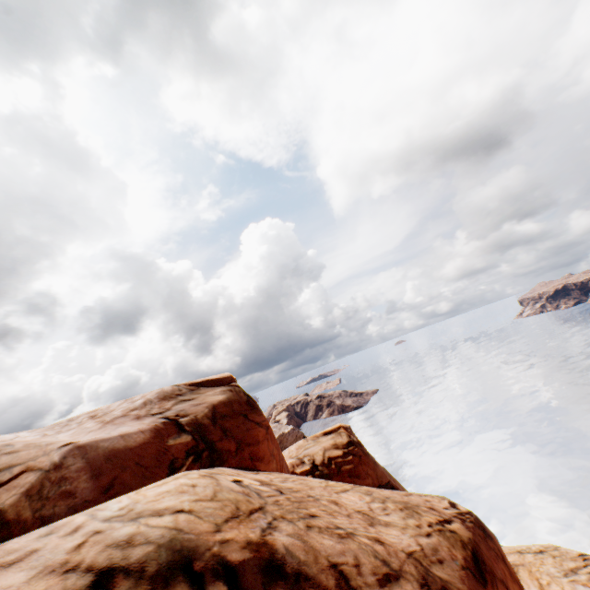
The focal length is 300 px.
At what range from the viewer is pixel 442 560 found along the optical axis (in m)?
5.74

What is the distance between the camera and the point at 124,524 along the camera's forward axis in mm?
4316

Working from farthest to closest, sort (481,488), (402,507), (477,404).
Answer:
(477,404)
(481,488)
(402,507)

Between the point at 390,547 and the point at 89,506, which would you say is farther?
the point at 89,506

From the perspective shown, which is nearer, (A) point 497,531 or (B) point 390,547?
(B) point 390,547

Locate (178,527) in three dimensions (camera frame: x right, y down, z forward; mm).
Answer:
(-1685, 3363, 4262)

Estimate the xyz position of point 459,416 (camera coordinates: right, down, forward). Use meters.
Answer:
(41.10, 30.28, 73.69)

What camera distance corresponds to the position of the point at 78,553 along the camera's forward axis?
3.65 meters

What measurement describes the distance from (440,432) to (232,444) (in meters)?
73.1

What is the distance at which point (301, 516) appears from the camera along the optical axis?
5.97 m

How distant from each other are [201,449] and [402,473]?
60934 millimetres

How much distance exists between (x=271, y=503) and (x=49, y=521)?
4409 millimetres

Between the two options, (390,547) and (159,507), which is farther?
(390,547)

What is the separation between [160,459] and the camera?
8602 mm

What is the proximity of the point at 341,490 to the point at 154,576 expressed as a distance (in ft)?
20.4

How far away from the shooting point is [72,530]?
4129mm

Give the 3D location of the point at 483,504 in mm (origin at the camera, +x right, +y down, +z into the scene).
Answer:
(26102, 29037, 40844)

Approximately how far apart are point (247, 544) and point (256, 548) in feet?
0.48

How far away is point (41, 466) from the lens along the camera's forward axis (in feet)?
22.5

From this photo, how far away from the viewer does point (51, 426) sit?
36.6 ft

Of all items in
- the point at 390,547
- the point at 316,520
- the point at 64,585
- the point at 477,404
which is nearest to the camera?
the point at 64,585

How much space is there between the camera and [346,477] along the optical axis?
80.3 ft

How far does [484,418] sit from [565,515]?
3532cm
